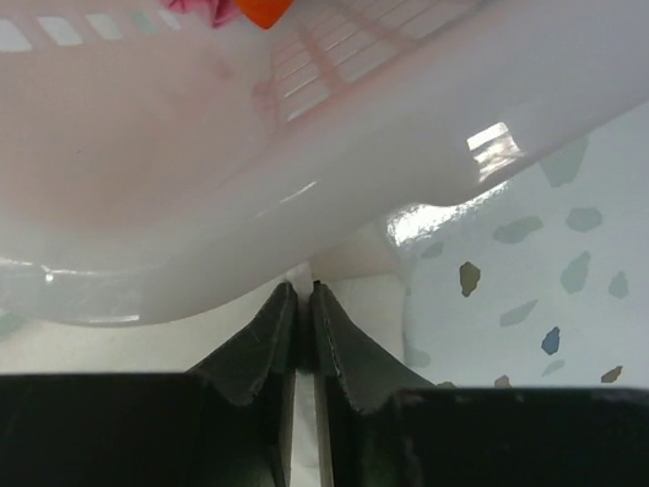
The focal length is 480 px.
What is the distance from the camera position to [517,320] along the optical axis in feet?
0.586

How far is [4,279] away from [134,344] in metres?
0.129

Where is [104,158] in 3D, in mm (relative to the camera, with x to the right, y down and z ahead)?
(-35, -13, 75)

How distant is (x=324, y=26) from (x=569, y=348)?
5.82 inches

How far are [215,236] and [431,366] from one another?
14.4 centimetres

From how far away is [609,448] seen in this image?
0.032 meters

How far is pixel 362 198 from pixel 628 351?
6.67 inches

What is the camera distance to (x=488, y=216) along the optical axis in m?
0.166

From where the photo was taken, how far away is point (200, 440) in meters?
0.042

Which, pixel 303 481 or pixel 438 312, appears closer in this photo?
pixel 438 312

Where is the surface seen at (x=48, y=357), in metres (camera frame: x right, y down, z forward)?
(-0.105, 0.043, 0.179)

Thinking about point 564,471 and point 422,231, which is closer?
point 564,471

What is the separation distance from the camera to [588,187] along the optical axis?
0.163m

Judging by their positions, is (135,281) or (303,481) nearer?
(135,281)

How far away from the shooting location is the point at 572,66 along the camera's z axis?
0.054m

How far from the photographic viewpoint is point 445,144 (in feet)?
0.187

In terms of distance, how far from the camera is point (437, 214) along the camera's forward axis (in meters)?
0.166
